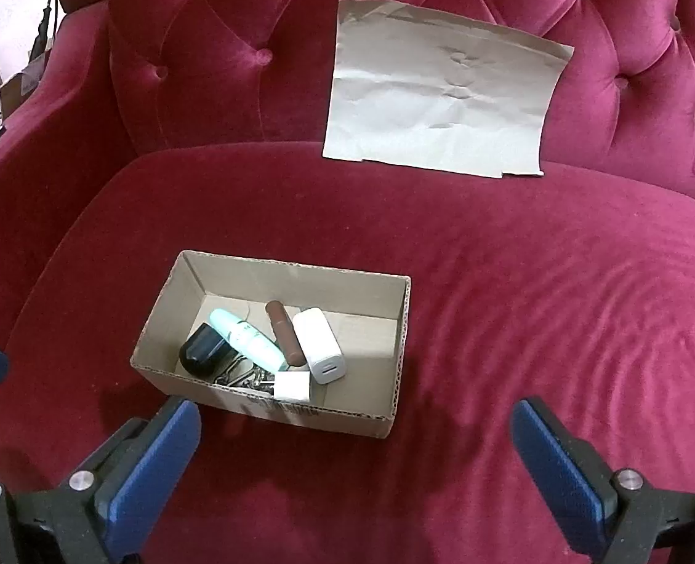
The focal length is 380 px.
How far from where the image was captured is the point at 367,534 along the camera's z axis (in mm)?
245

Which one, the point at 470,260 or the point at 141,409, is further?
the point at 470,260

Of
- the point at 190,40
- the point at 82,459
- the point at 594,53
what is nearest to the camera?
the point at 82,459

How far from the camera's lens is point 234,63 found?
0.47 meters

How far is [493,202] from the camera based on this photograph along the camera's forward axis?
1.416 ft

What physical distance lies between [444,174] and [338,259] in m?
0.19

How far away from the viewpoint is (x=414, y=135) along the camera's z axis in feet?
1.58

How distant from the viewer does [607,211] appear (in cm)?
41.9

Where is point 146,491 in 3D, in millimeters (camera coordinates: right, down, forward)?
(-49, 50, 71)

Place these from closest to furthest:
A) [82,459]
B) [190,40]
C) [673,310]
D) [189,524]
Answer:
1. [189,524]
2. [82,459]
3. [673,310]
4. [190,40]

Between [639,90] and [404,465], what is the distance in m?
0.60

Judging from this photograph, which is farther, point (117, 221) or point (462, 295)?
point (117, 221)

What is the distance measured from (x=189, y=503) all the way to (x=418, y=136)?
19.57 inches

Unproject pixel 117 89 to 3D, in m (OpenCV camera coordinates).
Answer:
(-0.399, -0.333, 0.504)

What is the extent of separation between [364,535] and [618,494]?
0.24m

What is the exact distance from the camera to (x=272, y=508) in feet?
0.85

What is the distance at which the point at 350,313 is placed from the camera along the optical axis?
1.158ft

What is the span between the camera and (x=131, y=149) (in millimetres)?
577

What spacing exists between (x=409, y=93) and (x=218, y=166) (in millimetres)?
285

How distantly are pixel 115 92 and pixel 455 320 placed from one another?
645 mm

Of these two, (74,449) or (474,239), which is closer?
(74,449)

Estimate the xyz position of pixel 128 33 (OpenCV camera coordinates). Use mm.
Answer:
(-356, -403, 440)

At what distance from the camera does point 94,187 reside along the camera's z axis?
508mm
